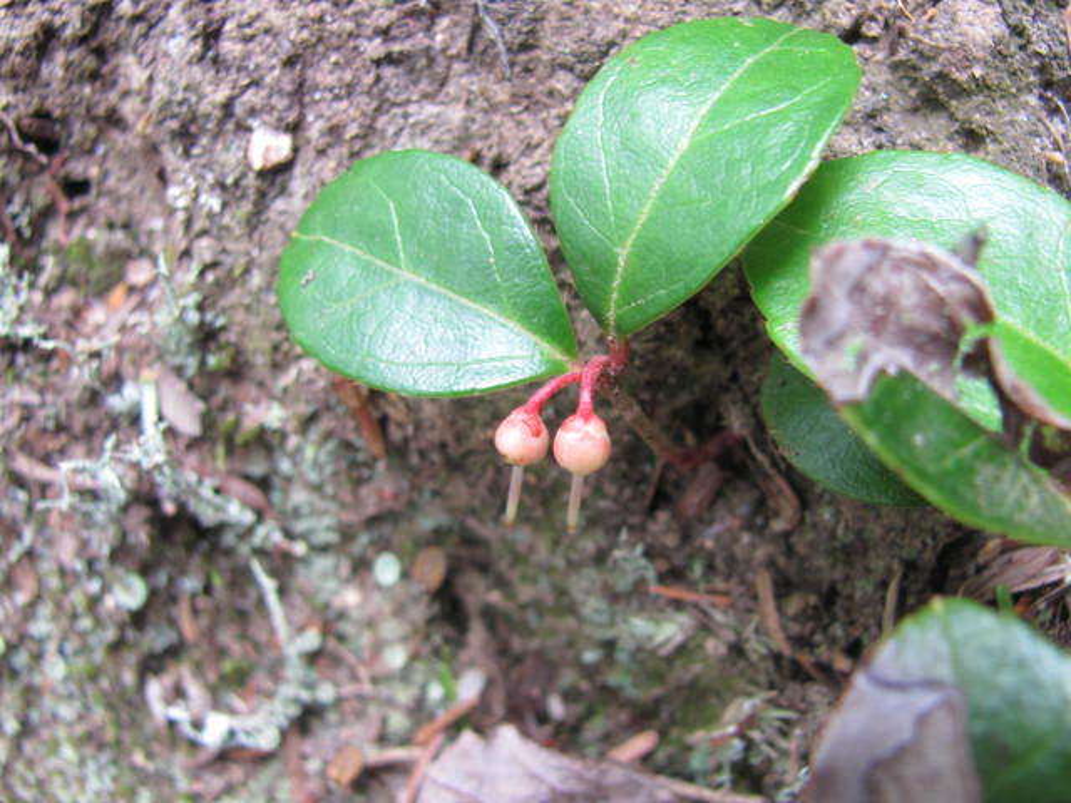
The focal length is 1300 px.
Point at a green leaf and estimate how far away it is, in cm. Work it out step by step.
Position in the image: (688, 156)
Edge pixels: (578, 286), (805, 32)
Span in the image = √((805 - 578)² + (286 - 32)²) = 341 px
Physical span ≈ 3.2 cm
Depth = focal length × physical span / span in the image = 1300 × 3.2 / 341 = 12.2 cm
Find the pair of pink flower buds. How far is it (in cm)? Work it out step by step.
Position in the image: (568, 439)
Edge pixels: (511, 522), (601, 355)
Span in the image = √((601 - 511)² + (522 - 355)²) = 190 px
Physical span ≈ 1.8 cm
Depth = focal length × physical span / span in the image = 1300 × 1.8 / 190 = 12.3 cm
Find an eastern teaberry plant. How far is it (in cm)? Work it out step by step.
Position in the image: (614, 219)
Edge pixels: (328, 365), (855, 64)
Span in the image = √((855 - 328)² + (365 - 64)²) = 607 px
Physical span ≈ 5.8 cm
Depth = focal length × physical span / span in the image = 1300 × 5.8 / 607 = 12.4 cm
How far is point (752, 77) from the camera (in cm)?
12.0
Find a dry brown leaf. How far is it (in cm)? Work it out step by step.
Position in the image: (904, 323)
Edge pixels: (810, 280), (1068, 420)
Span in the image = √((1068 - 810)² + (420 - 280)²) = 294 px
Physical span ≈ 2.2 cm
Depth = focal length × physical span / span in the image = 1300 × 2.2 / 294 = 9.7 cm
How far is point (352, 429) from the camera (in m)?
0.155
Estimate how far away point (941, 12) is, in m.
0.134
